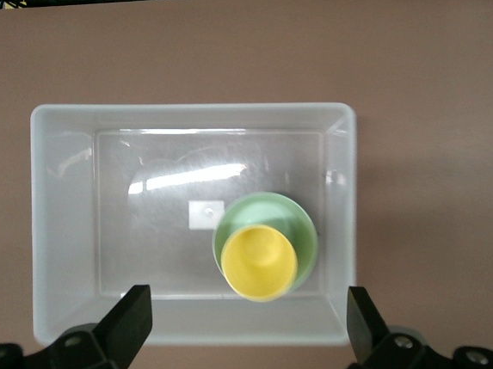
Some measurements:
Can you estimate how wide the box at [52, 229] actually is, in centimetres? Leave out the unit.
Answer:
31.9
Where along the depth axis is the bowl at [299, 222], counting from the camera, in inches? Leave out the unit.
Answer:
15.0
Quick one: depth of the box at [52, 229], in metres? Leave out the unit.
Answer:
0.348
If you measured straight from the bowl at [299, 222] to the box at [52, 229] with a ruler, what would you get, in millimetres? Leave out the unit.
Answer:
265
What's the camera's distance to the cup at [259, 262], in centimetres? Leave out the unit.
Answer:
35.6
